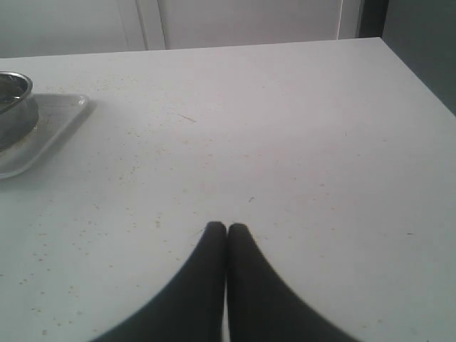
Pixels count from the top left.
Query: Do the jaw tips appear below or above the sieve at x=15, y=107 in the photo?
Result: below
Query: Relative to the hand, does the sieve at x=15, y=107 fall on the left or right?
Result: left
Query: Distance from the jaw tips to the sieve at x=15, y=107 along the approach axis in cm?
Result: 32.9 cm
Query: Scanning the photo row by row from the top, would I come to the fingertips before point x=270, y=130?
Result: no
